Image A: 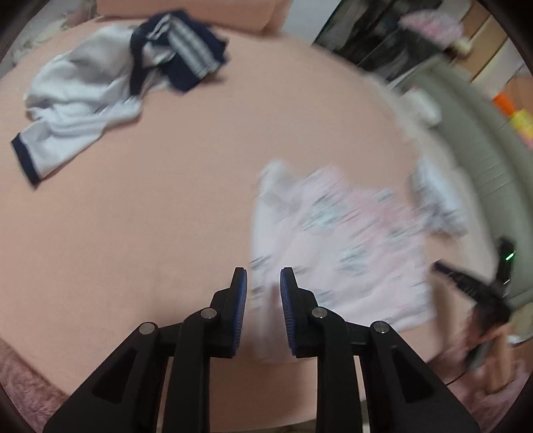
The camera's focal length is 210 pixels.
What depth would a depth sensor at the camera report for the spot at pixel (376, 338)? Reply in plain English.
In this image, the depth of the spot at pixel (376, 338) is roughly 60 mm.
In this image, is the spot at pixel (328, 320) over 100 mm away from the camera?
Nope.
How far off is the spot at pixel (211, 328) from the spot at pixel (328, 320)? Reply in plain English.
A string stretched from the spot at pixel (328, 320) to the spot at pixel (211, 328) would measure 46 mm.
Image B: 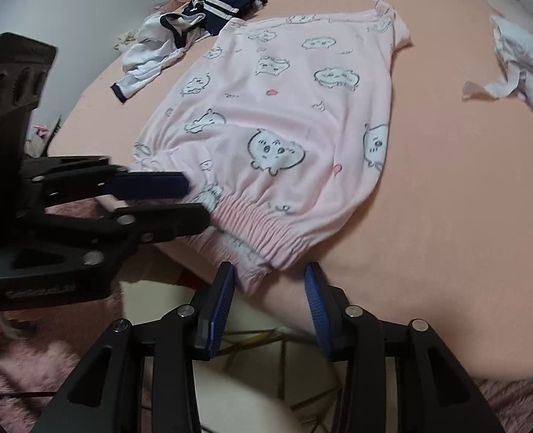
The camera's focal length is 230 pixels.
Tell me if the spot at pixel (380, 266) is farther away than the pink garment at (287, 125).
Nope.
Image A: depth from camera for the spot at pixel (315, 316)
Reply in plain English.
The z-distance from the camera to the spot at pixel (315, 316) is 75 mm.
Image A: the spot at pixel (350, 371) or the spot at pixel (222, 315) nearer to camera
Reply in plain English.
Between the spot at pixel (350, 371) and the spot at pixel (222, 315), the lens is nearest to the spot at pixel (350, 371).
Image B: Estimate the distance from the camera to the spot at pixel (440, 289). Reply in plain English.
The spot at pixel (440, 289) appears at a camera distance of 101 mm.
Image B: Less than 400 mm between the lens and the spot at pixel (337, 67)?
Yep.
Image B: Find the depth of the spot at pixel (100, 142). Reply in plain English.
The spot at pixel (100, 142) sits 292 mm from the camera.
